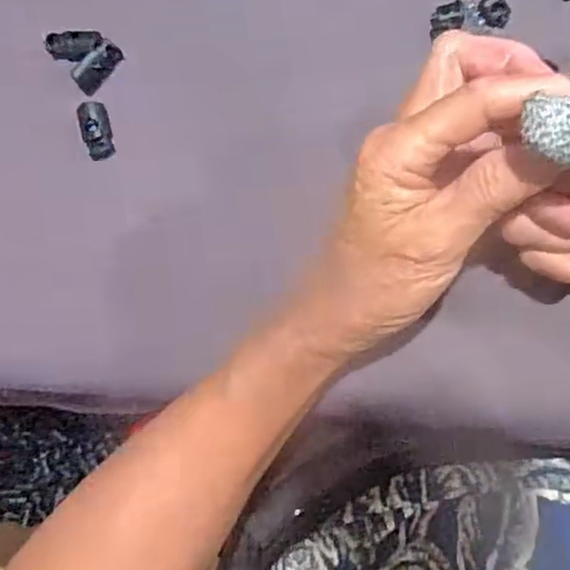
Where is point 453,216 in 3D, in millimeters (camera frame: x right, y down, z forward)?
(61, -25, 241)

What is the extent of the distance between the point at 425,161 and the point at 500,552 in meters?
0.179

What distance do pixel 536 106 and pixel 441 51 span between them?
2.44 inches

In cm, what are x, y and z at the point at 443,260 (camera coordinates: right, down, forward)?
(5.9, -0.9, 24.7)

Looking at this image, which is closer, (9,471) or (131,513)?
(131,513)

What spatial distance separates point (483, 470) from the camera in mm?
329

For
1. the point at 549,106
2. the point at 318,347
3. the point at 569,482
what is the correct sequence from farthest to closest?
1. the point at 569,482
2. the point at 318,347
3. the point at 549,106

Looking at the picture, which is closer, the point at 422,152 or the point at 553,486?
the point at 422,152

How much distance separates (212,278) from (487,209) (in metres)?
0.172

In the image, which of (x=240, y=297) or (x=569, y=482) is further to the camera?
(x=240, y=297)

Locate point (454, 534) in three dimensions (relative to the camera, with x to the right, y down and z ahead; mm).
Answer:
(80, 117, 316)

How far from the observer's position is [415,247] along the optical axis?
0.243m

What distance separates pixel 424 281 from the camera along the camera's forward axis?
25.1cm

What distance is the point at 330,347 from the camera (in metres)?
0.272

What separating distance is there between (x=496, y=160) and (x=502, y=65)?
0.044 m

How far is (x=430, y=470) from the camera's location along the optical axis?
1.108 ft

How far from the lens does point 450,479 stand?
13.11 inches

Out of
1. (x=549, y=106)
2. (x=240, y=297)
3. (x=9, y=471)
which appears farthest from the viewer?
(x=9, y=471)

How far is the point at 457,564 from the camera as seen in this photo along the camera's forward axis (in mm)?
301

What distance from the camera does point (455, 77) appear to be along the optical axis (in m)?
0.258

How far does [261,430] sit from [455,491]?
10.7 cm

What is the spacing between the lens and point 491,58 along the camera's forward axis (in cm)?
25.4

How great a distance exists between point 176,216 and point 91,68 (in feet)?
0.286
